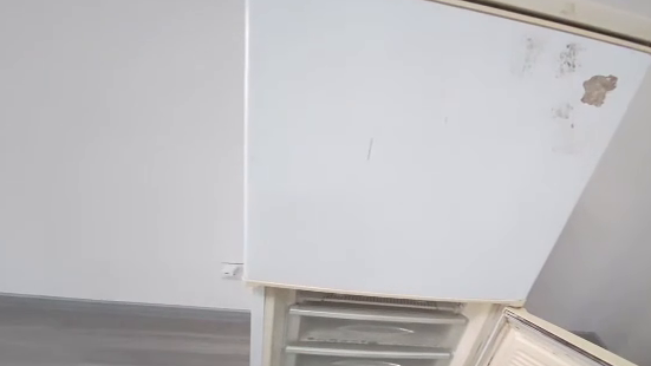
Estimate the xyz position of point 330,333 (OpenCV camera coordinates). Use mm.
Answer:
(7, 449, 797)

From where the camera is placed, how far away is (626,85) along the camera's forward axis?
1.429 feet

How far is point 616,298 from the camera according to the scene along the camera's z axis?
1.130m

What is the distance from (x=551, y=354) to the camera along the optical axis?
50.2cm

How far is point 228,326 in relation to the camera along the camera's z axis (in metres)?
1.369

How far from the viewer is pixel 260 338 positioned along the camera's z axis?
777 millimetres

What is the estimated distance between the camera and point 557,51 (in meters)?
0.435

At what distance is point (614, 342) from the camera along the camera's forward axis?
3.916 feet

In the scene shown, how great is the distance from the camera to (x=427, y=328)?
0.759m

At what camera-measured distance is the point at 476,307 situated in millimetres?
714
